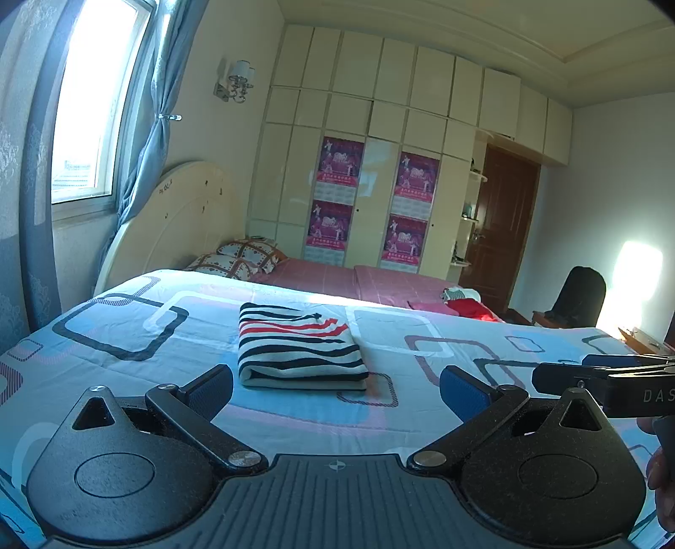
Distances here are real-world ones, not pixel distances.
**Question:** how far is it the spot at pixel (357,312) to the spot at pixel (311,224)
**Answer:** 2265 millimetres

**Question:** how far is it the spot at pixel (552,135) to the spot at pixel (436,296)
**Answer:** 2678 millimetres

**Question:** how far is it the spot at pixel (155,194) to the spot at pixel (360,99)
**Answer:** 2246 millimetres

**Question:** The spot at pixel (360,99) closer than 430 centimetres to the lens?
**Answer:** yes

